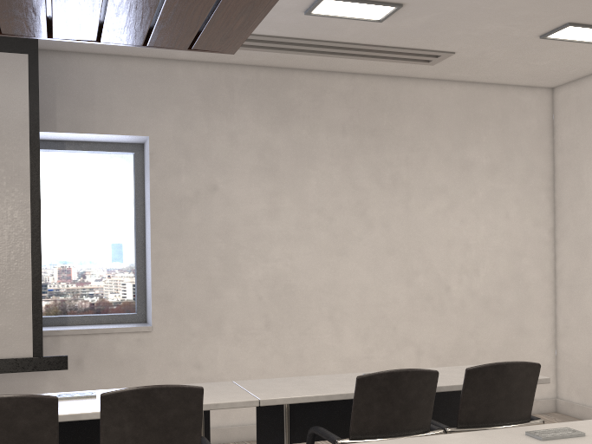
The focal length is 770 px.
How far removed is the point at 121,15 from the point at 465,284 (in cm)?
410

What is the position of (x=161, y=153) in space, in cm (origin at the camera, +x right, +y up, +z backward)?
(-101, 51, -588)

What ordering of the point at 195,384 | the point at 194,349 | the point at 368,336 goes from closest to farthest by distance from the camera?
the point at 195,384 < the point at 194,349 < the point at 368,336

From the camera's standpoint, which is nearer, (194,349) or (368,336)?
(194,349)

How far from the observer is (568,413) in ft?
21.6

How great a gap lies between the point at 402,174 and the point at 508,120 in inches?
45.5

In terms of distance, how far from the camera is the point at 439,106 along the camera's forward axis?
6.59 metres

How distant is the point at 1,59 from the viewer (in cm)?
499

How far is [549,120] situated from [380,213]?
1882 millimetres

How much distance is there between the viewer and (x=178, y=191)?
5.90 metres

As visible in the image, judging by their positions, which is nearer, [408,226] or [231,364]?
[231,364]

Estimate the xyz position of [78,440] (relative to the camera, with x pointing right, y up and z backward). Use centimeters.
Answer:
(-103, -104, -366)

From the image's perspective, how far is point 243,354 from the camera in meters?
5.98

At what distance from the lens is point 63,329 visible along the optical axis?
5.60 metres

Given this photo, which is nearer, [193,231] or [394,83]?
[193,231]

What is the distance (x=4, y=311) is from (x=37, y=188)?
80 centimetres

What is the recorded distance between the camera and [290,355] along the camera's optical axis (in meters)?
6.09

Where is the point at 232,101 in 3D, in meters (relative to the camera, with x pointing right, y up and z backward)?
(-0.49, 0.93, -6.06)

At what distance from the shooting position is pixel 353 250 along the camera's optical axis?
629 centimetres

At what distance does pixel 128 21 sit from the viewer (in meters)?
3.51

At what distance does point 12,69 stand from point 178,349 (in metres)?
2.27

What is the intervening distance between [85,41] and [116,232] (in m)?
2.57

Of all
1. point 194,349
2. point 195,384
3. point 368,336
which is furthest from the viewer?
point 368,336
